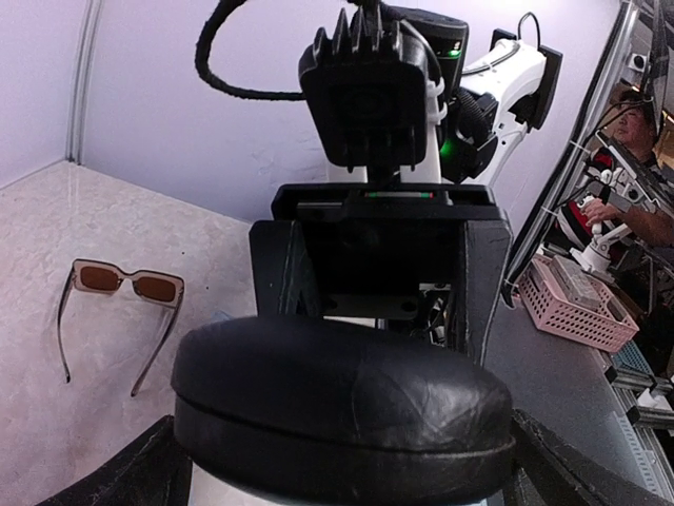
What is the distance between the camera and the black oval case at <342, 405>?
Approximately 5.8 cm.
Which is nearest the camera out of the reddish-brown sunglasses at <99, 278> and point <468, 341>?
Point <468, 341>.
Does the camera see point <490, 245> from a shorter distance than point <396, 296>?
Yep.
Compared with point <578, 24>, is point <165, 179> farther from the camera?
Yep.
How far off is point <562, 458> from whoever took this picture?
Approximately 6.3 cm.
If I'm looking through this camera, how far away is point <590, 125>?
Approximately 57.1 cm.
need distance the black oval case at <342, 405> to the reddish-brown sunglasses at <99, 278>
Approximately 43.6 cm.
